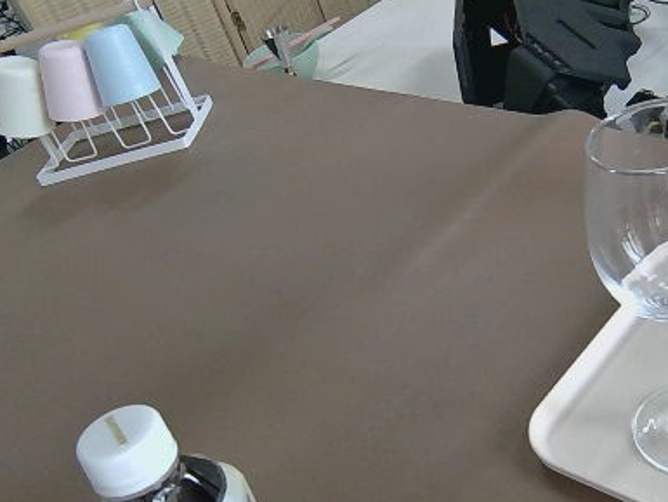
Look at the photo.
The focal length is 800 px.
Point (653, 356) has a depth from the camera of 50.1 centimeters.
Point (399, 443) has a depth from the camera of 52.1 centimeters.
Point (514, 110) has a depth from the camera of 90.4 centimeters.
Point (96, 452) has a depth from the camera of 27.6 centimeters.
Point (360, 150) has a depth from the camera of 89.7 centimeters.
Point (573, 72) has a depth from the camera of 86.4 centimeters.
